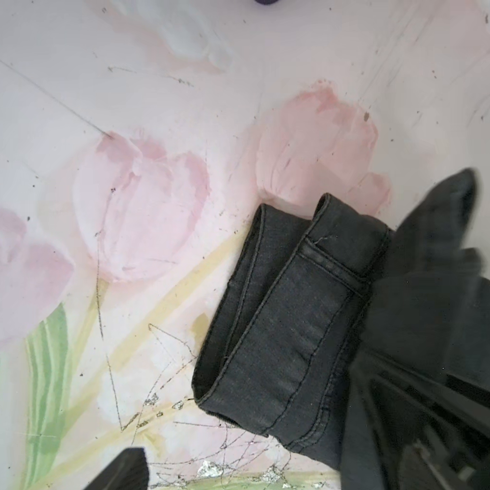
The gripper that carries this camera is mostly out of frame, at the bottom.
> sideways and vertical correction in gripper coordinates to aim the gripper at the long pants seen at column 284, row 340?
Move 6 millimeters to the right and 57 millimeters down.
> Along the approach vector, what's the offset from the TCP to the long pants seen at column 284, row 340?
It's 136 millimeters.
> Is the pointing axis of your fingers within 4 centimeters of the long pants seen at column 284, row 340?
No.
